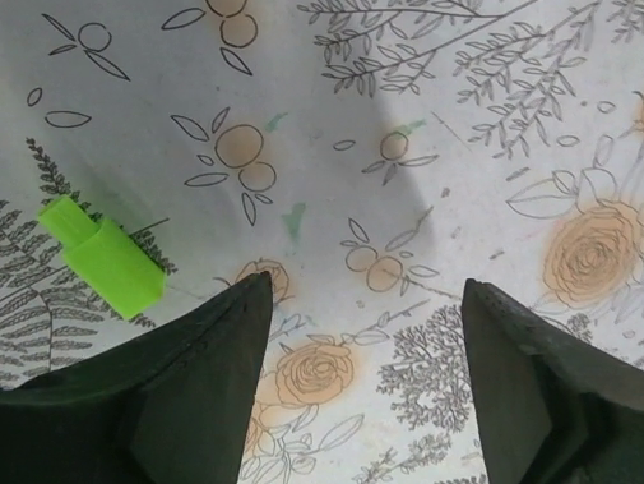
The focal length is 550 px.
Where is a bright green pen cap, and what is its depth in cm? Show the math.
Location: (106, 258)
Opposite edges: (50, 203), (151, 304)
Size in the image = sqrt((151 - 50)^2 + (304 - 203)^2) = 143 px
Physical size: about 3.7 cm
Distance from the camera = focal length * physical size / size in the image = 550 * 3.7 / 143 = 14.2 cm
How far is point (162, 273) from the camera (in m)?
0.155
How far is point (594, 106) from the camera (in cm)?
16.9
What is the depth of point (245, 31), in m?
0.134
